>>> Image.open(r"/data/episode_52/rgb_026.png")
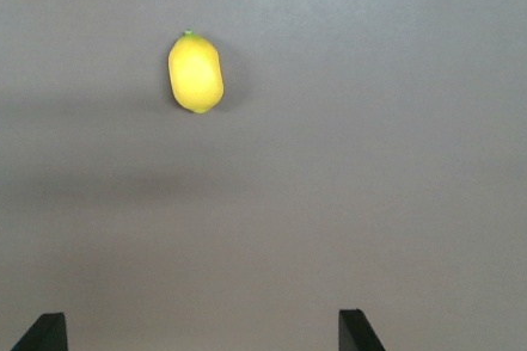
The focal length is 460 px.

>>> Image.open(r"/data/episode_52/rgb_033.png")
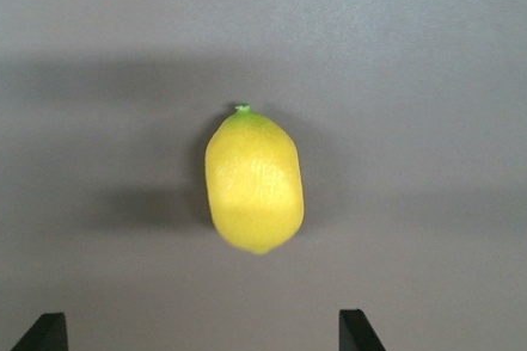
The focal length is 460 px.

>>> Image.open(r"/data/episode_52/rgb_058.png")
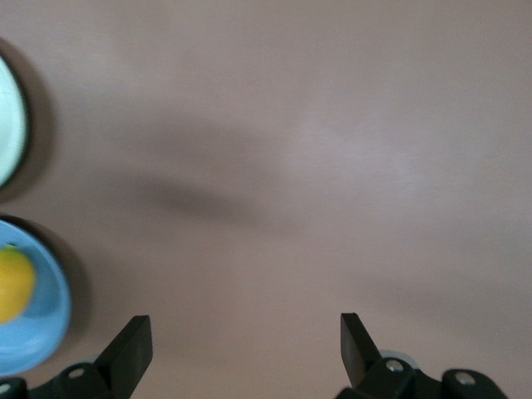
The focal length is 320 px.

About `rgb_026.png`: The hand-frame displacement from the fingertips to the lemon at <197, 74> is 26 mm to the left, 100 mm up and 349 mm forward.
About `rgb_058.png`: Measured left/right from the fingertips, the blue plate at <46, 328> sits 256 mm to the left.
